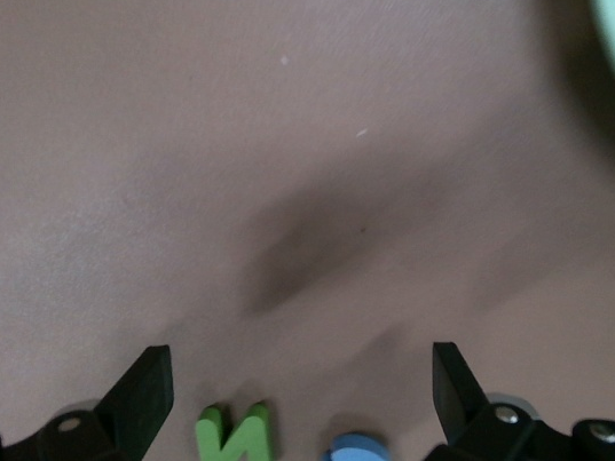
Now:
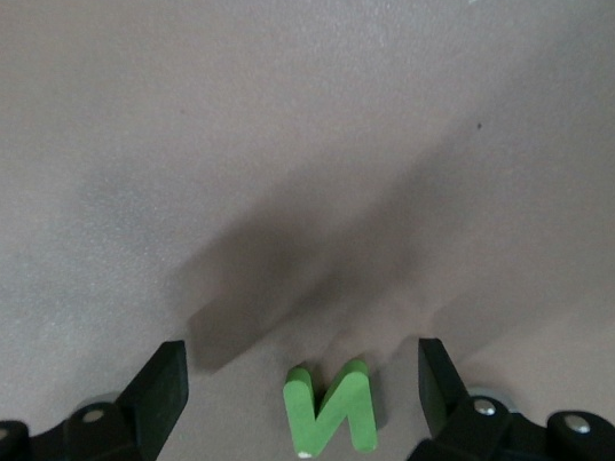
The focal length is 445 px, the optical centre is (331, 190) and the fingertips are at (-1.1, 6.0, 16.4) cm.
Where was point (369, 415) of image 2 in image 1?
[264, 452]
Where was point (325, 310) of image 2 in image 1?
[235, 363]
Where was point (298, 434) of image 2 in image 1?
[205, 460]
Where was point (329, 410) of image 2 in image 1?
[231, 444]
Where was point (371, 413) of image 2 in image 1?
[266, 450]
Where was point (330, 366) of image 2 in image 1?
[237, 408]
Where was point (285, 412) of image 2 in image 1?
[196, 443]
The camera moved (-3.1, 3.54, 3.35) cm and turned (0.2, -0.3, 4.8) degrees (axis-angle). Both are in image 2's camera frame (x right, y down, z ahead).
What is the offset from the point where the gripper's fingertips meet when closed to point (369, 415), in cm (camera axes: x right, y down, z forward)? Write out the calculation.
Match in image 1: (264, 452)
Lens distortion: small
Without the rotation = (264, 452) rotated by (-0.2, 0.3, -4.8) degrees = (288, 459)
Parallax in x = 288 - 369 = -81 px
Pixels from centre = 288 - 331 = -43 px
Depth = (focal length × move right - pixels from centre × move ahead) / parallax = (445 × (-3.1) - (-43) × 3.35) / (-81) = (-1379.5 - (-144.05)) / (-81) = -1235.45 / (-81) = 15.3 cm
Right of the camera = (x - centre x) × depth / focal length = (369 - 331) × 15.3 / 445 = 1.3 cm
Down from the camera = (y - centre y) × depth / focal length = (415 - 190) × 15.3 / 445 = 7.7 cm
Offset = (right, down, depth) - fingertips = (1.3, 7.7, 15.3) - (-1.1, 6.0, 16.4) = (2.4, 1.7, -1.1) cm
Between the fingers? maybe
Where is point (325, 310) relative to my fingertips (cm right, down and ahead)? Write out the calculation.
Match in image 1: (235, 363)
Lens distortion: small
Without the rotation = (235, 363) rotated by (-0.2, 0.3, -4.8) degrees = (252, 372)
Parallax in x = 252 - 325 = -73 px
Pixels from centre = 252 - 331 = -79 px
Depth = (focal length × move right - pixels from centre × move ahead) / parallax = (445 × (-3.1) - (-79) × 3.35) / (-73) = (-1379.5 - (-264.65)) / (-73) = -1114.85 / (-73) = 15.3 cm
Right of the camera = (x - centre x) × depth / focal length = (325 - 331) × 15.3 / 445 = -0.2 cm
Down from the camera = (y - centre y) × depth / focal length = (310 - 190) × 15.3 / 445 = 4.1 cm
Offset = (right, down, depth) - fingertips = (-0.2, 4.1, 15.3) - (-1.1, 6.0, 16.4) = (0.9, -1.9, -1.1) cm
Between the fingers? no
